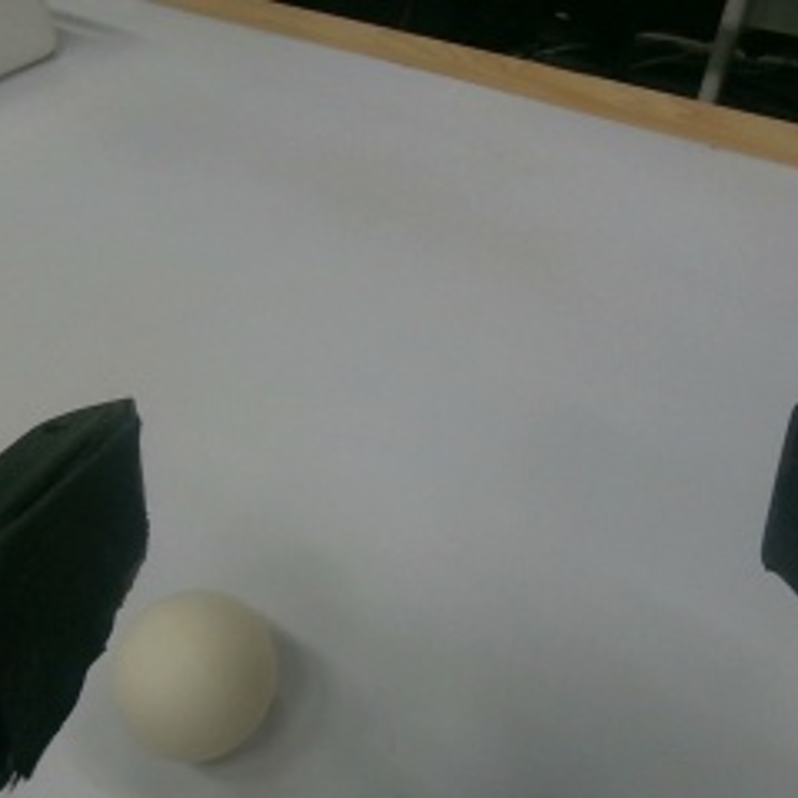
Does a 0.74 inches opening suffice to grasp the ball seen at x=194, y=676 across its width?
no

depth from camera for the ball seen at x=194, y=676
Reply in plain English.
Estimated at 6.6 inches.

